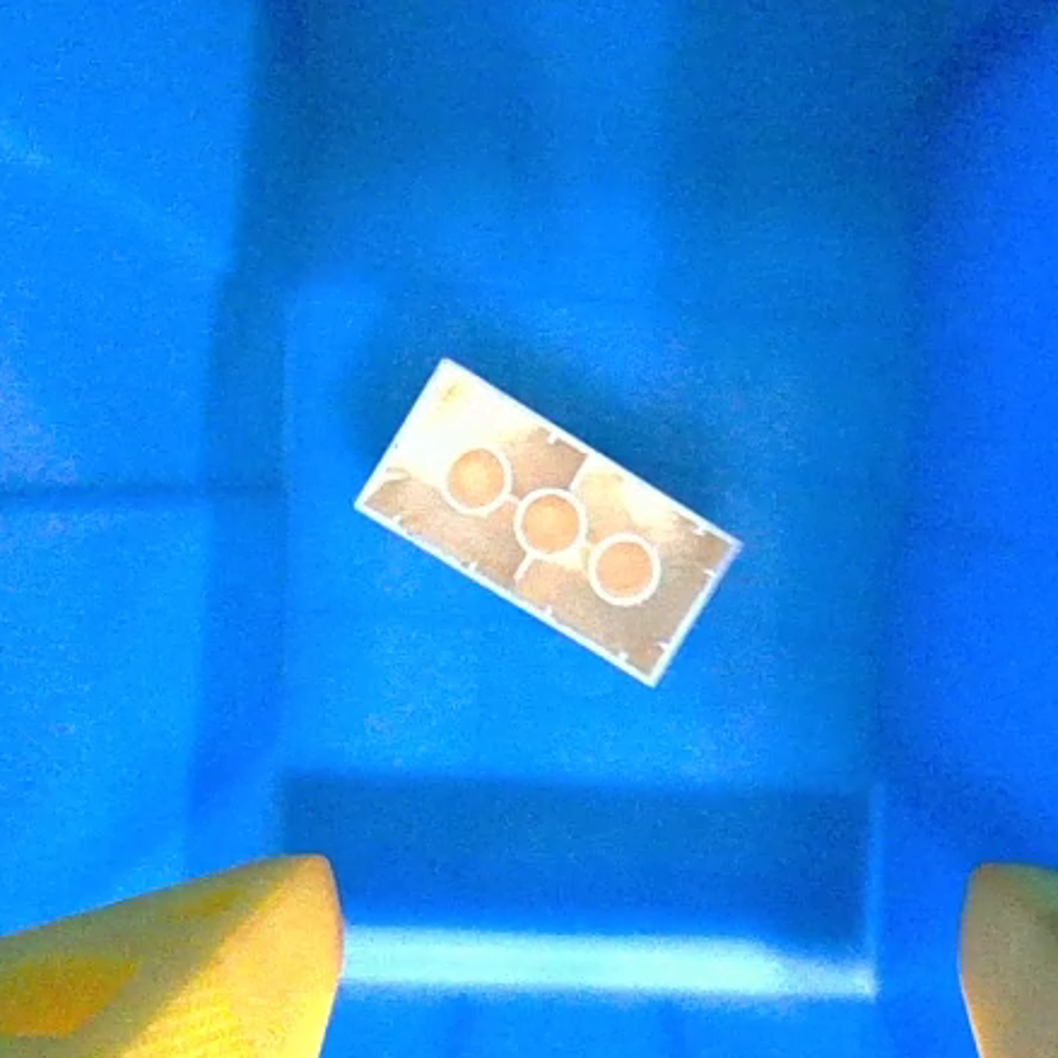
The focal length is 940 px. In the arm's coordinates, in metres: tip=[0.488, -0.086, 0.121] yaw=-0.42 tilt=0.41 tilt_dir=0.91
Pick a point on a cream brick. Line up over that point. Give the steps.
Cream brick: at (548, 519)
Where the gripper would land: (597, 693)
Offset right in the picture: about -0.010 m
Offset up in the picture: about 0.037 m
Picture right, in the arm's axes = (cos(yaw), sin(yaw)) = (cos(-0.42), sin(-0.42)) = (0.913, -0.408)
Picture up, in the arm's axes = (-sin(yaw), cos(yaw)) = (0.408, 0.913)
Move = offset right * picture right + offset up * picture up = -0.010 * (0.913, -0.408) + 0.037 * (0.408, 0.913) = (0.006, 0.038) m
Goal = tip + move = (0.488, -0.086) + (0.006, 0.038) = (0.494, -0.048) m
Length of the move = sqrt(0.006^2 + 0.038^2) = 0.038 m
Lined up to begin with (within 0.02 m)? 0.038 >= 0.02, so no
